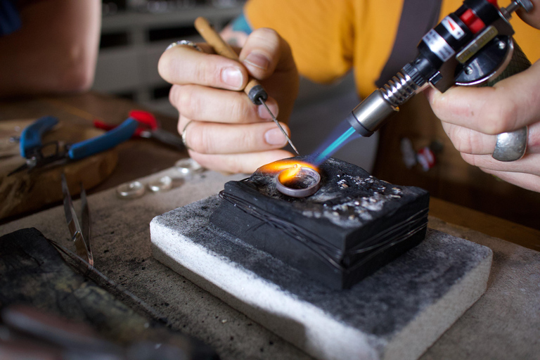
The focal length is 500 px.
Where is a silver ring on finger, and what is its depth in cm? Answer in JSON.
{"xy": [184, 43], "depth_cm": 32.1}
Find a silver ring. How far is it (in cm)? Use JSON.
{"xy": [298, 181], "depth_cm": 23.3}
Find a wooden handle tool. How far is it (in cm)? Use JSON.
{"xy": [230, 53], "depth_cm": 31.0}
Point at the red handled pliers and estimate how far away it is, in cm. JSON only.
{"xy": [148, 129], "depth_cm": 38.4}
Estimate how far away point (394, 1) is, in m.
0.382
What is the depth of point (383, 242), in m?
0.205
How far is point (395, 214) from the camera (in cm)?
20.7
